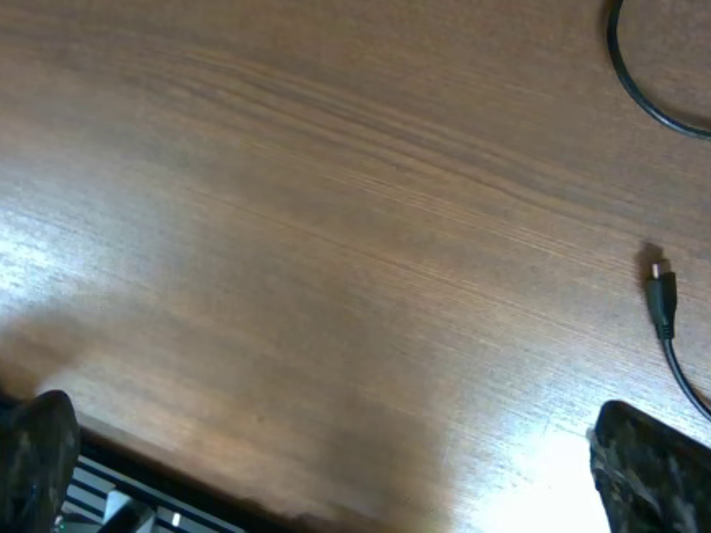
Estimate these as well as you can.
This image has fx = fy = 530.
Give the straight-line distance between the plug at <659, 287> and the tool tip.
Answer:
Roughly 32 centimetres.
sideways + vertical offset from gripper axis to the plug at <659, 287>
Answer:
Right: 20 centimetres; down: 10 centimetres.
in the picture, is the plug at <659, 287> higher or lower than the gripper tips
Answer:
Higher.
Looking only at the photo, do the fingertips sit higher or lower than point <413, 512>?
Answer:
Higher.
